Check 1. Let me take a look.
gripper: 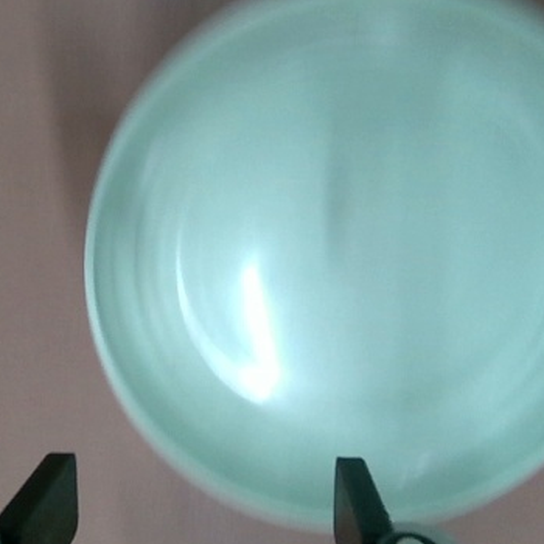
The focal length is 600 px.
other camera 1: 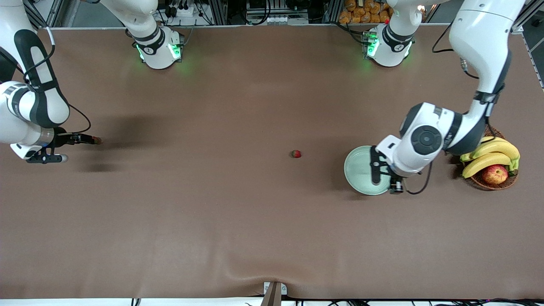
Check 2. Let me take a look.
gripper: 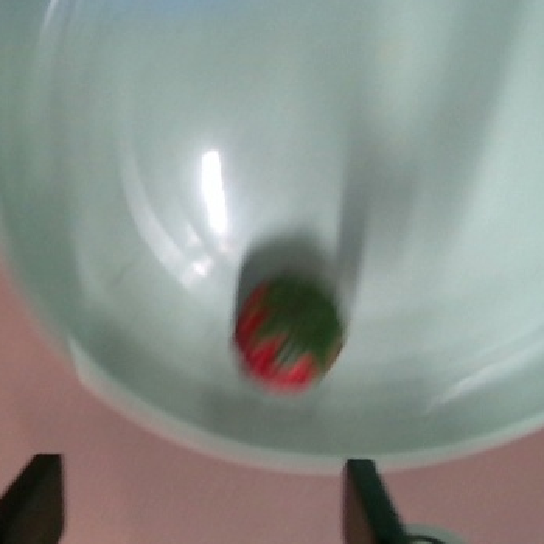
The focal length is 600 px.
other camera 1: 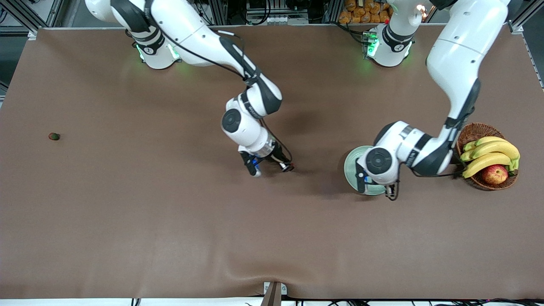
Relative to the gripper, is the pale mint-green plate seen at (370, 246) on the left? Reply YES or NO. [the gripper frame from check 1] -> NO
